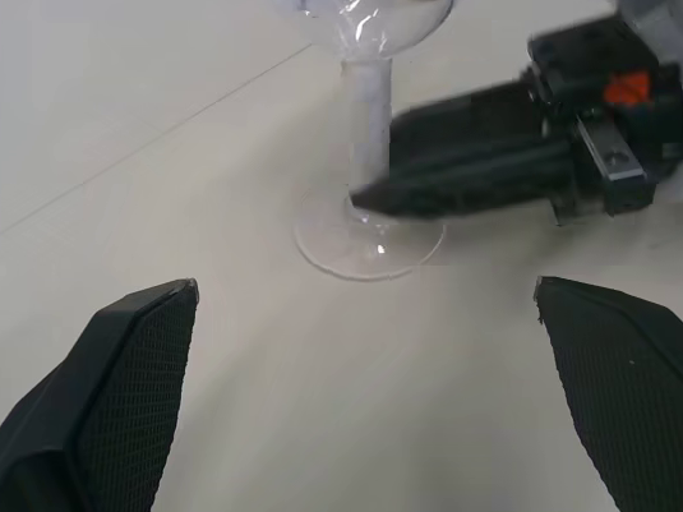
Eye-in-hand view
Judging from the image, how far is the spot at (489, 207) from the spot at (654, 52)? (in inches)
2.5 inches
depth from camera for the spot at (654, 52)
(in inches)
5.6 inches
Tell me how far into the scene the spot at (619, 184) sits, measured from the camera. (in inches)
5.5 inches
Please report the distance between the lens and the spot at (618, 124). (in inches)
5.8 inches
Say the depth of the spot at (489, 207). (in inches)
6.6 inches
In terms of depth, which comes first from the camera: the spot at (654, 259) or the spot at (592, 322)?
the spot at (592, 322)
